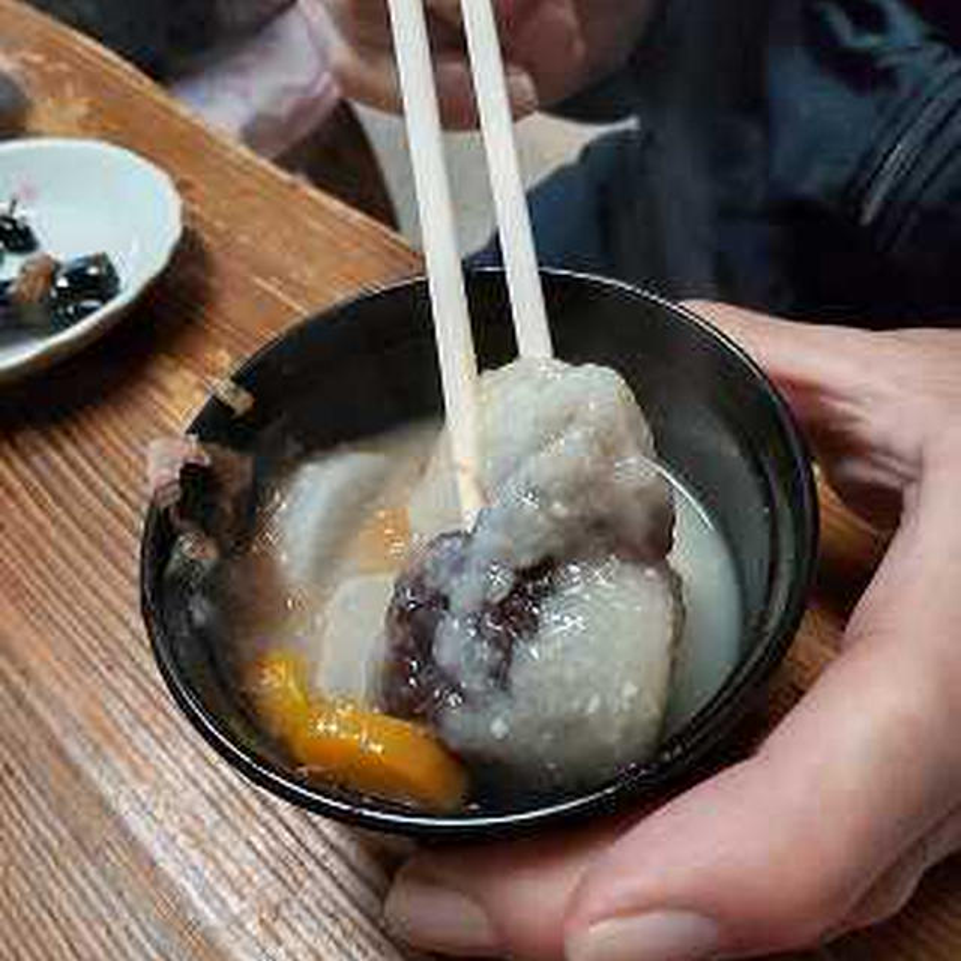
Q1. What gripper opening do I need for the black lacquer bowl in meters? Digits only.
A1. 0.119

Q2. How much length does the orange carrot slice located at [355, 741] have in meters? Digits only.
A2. 0.038

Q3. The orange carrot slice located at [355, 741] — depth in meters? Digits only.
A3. 0.350

